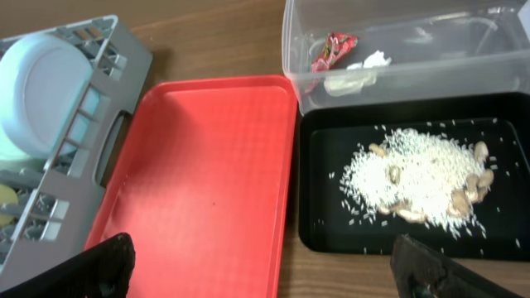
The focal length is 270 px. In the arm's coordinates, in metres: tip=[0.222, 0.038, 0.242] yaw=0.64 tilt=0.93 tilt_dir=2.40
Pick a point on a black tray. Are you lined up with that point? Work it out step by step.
Black tray: at (331, 223)
Going straight down, the gripper lands at: (315, 275)
Offset right in the image ≈ 0.024 m
Offset up in the image ≈ 0.058 m
Image right, in the arm's axes = (cos(yaw), sin(yaw)) = (cos(0.64), sin(0.64)) = (0.802, 0.597)
Image up, in the arm's axes = (-sin(yaw), cos(yaw)) = (-0.597, 0.802)
Move = offset right * image right + offset up * image up = 0.024 * (0.802, 0.597) + 0.058 * (-0.597, 0.802) = (-0.015, 0.061) m
New position = tip + move = (0.222, 0.038) + (-0.015, 0.061) = (0.207, 0.099) m
Length of the move = sqrt((-0.015)^2 + 0.061^2) = 0.063 m
Lined up (within 0.02 m)? 0.063 >= 0.02, so no
